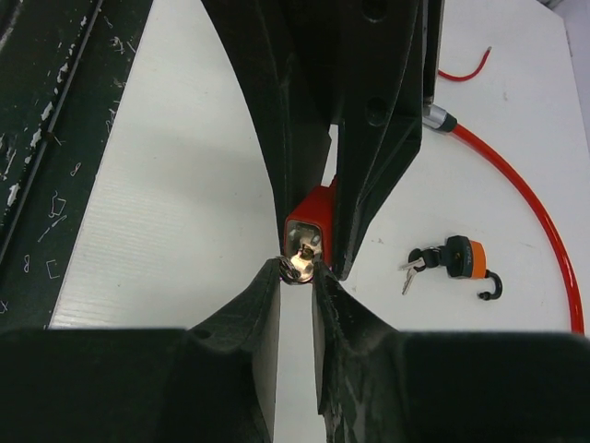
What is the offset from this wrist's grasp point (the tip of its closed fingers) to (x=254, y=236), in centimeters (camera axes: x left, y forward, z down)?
(3.7, 16.8, -0.9)

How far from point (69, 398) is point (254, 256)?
282 mm

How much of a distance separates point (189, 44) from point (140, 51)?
0.047 meters

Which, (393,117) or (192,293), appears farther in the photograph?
(192,293)

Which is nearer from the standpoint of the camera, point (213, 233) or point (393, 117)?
point (393, 117)

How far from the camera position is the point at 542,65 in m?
0.627

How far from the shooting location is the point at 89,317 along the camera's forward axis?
25.0 cm

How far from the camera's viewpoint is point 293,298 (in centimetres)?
31.7

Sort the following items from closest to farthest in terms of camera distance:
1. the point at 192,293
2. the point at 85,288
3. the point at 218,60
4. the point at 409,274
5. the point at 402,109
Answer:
the point at 402,109 < the point at 85,288 < the point at 192,293 < the point at 218,60 < the point at 409,274

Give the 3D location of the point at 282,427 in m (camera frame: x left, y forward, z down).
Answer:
(0.012, 0.284, 0.160)

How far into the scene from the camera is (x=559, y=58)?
66.0cm

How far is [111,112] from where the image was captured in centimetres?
30.9

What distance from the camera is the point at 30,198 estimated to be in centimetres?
26.9

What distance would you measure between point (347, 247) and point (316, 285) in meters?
0.041

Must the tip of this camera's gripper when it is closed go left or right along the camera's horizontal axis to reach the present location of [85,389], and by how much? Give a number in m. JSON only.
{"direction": "left", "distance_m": 0.018}

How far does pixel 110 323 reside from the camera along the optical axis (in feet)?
0.834

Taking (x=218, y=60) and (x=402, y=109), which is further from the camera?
(x=218, y=60)

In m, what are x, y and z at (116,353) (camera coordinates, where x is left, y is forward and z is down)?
(0.017, 0.033, 0.012)

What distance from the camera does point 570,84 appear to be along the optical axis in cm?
65.2

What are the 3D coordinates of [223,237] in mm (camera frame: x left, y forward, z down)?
(63, 305, 10)

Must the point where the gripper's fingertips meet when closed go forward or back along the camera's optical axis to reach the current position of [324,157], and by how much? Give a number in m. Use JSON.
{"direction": "forward", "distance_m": 0.035}

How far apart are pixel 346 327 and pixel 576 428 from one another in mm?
53

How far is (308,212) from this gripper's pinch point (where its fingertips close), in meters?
0.024

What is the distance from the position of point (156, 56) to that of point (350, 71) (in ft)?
0.910

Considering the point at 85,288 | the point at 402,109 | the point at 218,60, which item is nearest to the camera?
the point at 402,109

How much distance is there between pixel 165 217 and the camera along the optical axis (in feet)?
0.953

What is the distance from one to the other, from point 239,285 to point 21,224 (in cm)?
16.7
